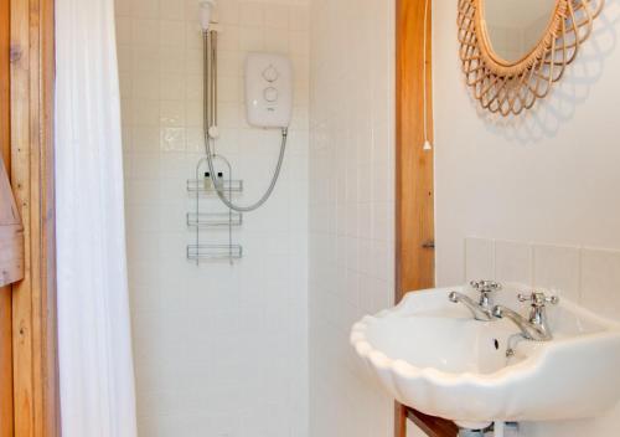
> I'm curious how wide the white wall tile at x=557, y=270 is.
0.15 metres
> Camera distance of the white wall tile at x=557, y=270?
1.53 metres
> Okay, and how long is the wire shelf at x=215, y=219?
0.22 metres
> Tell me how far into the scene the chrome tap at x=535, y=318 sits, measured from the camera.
1.52 metres
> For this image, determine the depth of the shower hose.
2.61 metres
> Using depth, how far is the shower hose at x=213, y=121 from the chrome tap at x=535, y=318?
1.54 metres
